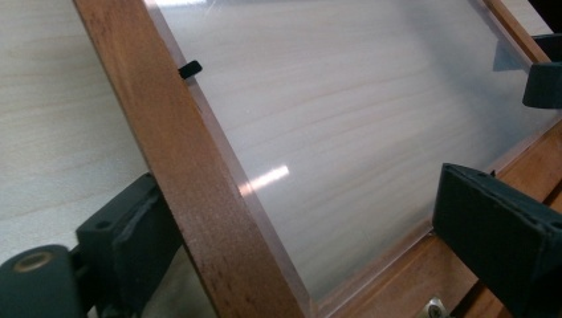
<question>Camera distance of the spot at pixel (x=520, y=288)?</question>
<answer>64 millimeters.</answer>
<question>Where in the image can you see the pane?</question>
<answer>(x=345, y=119)</answer>
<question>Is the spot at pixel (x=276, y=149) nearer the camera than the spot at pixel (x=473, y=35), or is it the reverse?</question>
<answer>The spot at pixel (x=276, y=149).</answer>
